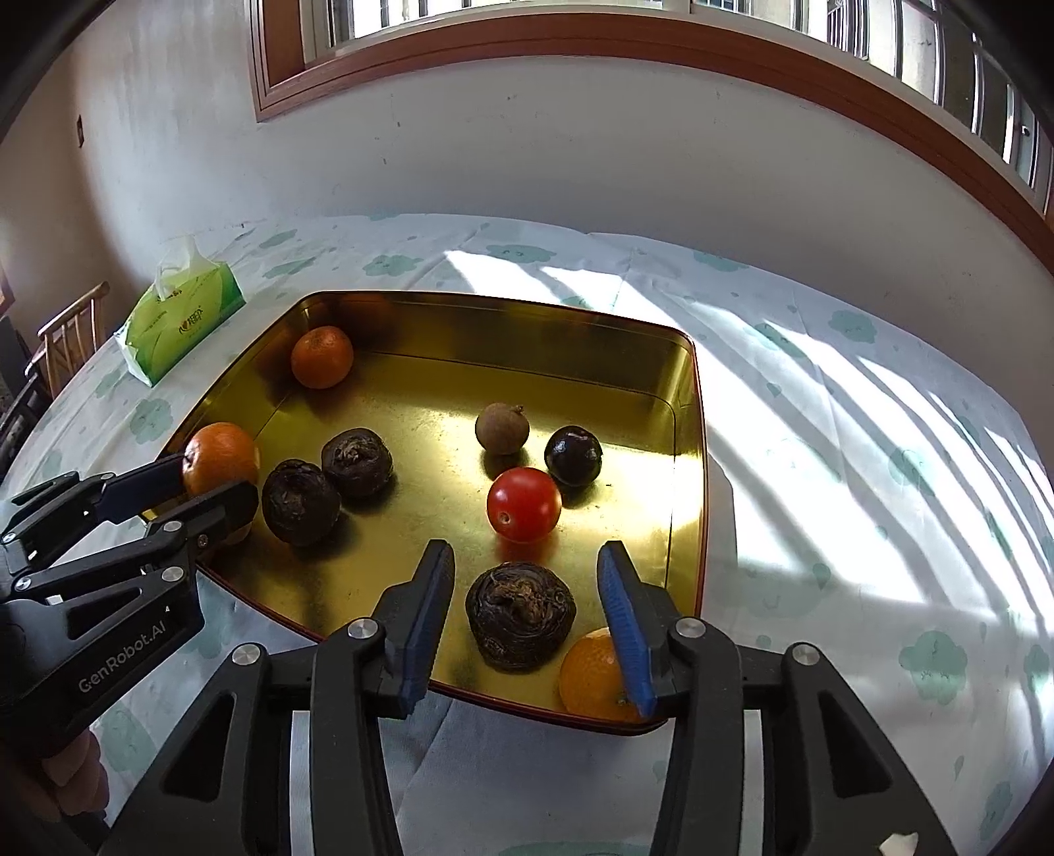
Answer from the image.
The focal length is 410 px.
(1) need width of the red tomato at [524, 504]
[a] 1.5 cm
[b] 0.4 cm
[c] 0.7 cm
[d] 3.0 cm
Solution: d
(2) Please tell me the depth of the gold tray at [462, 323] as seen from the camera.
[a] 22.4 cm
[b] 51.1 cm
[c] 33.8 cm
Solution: a
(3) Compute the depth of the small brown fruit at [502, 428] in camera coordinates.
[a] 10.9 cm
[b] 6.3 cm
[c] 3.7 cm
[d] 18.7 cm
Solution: d
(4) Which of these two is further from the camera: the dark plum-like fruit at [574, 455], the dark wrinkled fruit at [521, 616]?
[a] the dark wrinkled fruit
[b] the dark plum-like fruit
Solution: b
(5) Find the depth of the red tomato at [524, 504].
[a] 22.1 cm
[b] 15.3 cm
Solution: b
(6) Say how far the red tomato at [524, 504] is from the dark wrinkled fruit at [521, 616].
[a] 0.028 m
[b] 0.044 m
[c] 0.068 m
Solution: b
